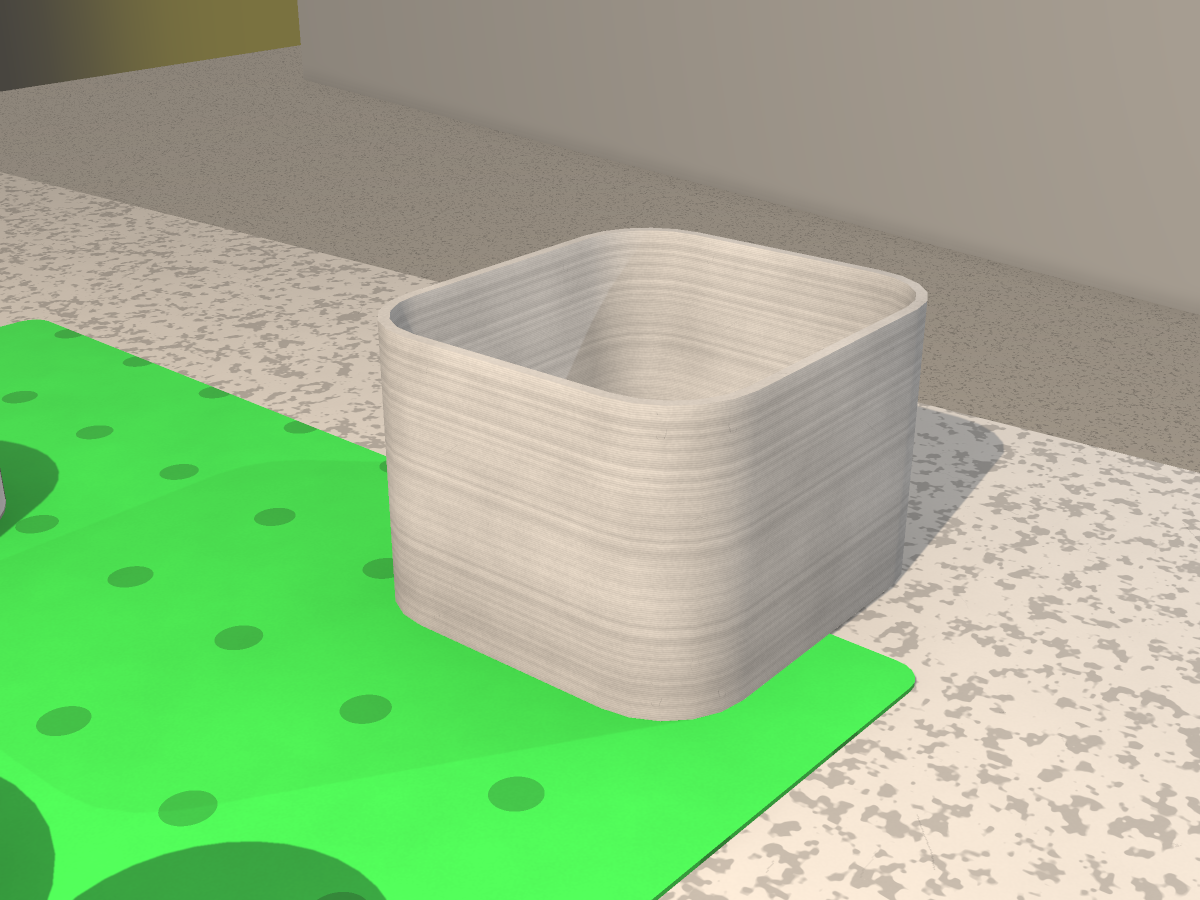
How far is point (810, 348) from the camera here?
44.4 centimetres

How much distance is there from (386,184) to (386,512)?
3558 millimetres

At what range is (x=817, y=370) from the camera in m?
0.356

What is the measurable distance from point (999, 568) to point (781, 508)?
110 millimetres

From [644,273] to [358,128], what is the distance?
4.305 meters

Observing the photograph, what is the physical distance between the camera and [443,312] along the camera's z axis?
0.412m

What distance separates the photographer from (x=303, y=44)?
17.568ft

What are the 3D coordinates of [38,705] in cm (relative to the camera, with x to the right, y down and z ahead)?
(-14.2, 6.4, 36.8)

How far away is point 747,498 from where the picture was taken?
1.135 feet

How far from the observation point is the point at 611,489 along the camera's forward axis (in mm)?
341

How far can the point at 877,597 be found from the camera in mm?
421

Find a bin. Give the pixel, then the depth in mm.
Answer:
[650,496], 337 mm

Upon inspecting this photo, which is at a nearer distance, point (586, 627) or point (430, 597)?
point (586, 627)

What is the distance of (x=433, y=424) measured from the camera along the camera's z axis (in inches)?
14.71

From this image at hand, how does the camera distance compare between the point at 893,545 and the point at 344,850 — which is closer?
the point at 344,850

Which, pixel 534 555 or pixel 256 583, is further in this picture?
pixel 256 583

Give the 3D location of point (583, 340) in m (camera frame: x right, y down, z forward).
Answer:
(-0.005, -0.035, 0.466)

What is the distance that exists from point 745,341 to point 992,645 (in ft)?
0.405
